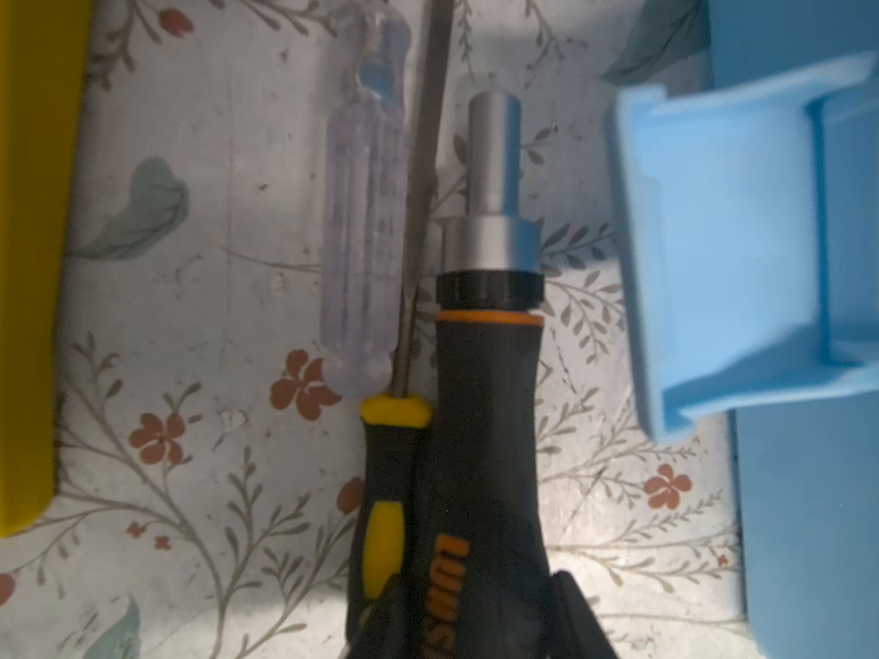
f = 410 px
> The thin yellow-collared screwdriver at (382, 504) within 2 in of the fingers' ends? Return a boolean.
true
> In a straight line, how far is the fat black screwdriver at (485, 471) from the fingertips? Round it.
3 cm
